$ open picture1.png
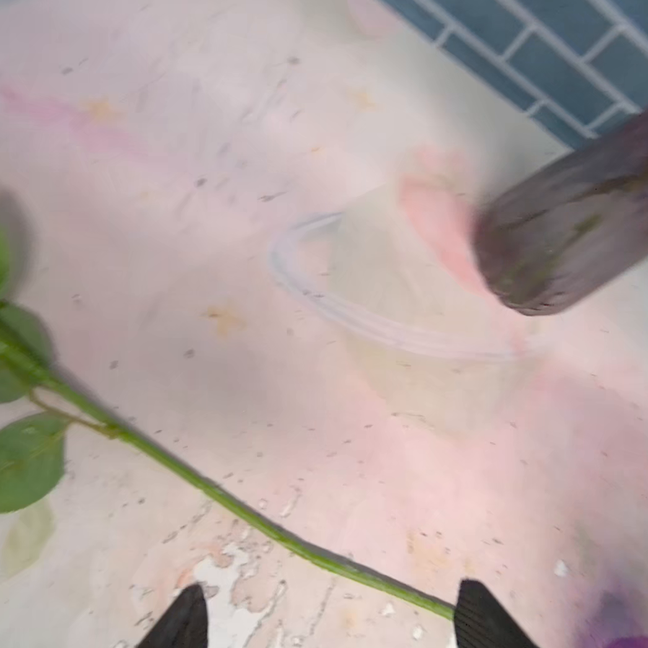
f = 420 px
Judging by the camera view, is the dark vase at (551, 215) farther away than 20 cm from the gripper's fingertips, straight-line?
Yes
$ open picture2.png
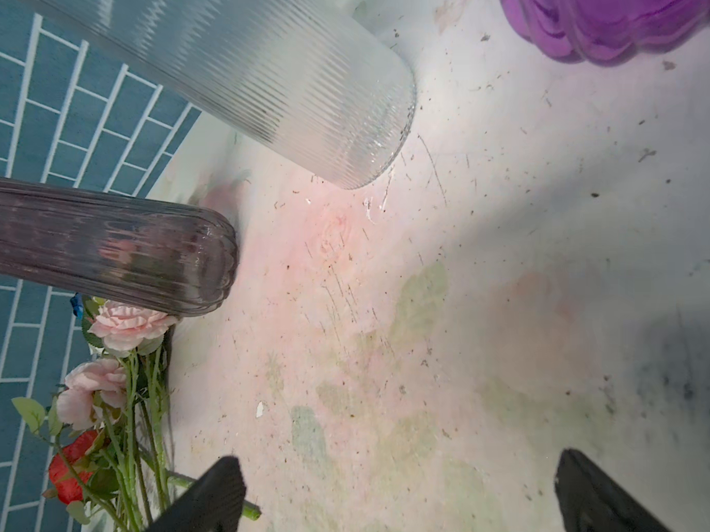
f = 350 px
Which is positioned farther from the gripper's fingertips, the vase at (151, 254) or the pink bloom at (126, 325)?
The pink bloom
